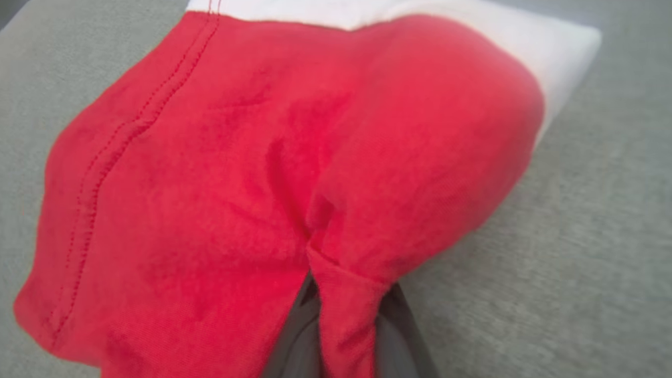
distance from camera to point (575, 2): 149 millimetres
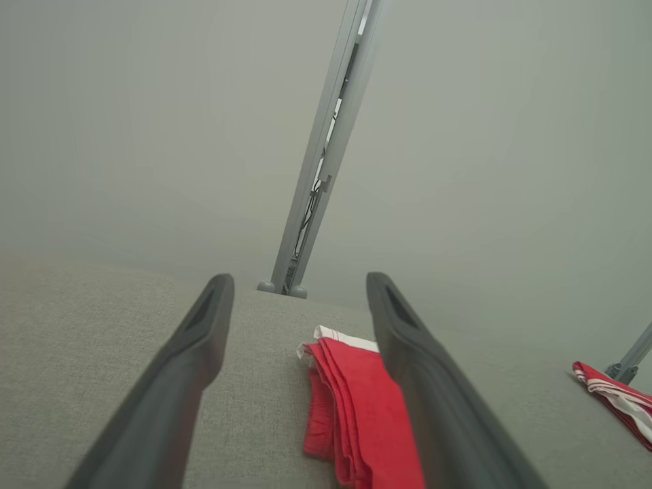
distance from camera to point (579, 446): 332 millimetres
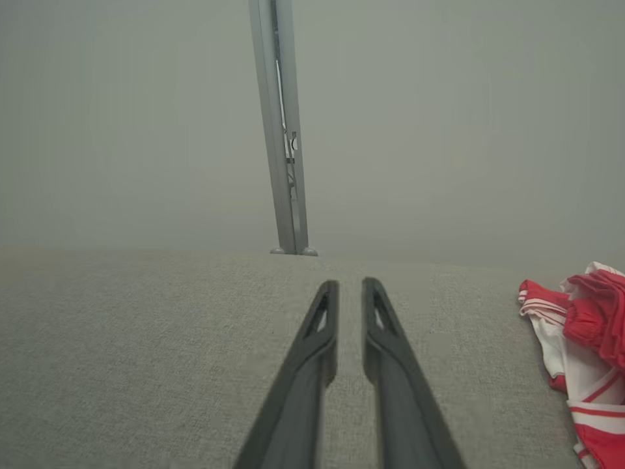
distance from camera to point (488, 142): 584 millimetres
